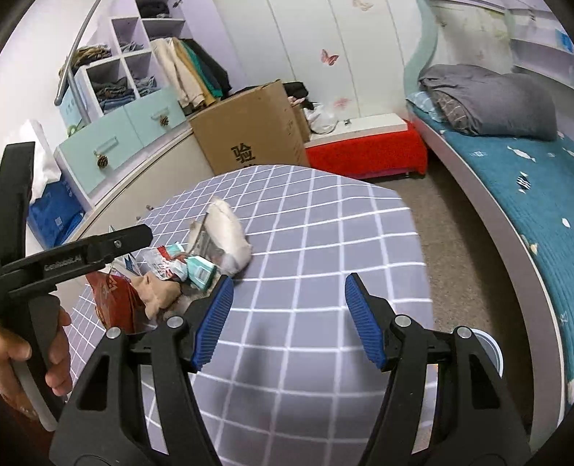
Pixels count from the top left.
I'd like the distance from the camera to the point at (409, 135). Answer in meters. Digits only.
1.116

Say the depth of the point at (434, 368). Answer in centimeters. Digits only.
10.6

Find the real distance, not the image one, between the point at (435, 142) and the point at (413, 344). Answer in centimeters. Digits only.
130.6

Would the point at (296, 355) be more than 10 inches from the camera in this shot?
No

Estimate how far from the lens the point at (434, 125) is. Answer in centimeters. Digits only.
94.3

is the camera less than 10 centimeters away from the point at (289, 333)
No

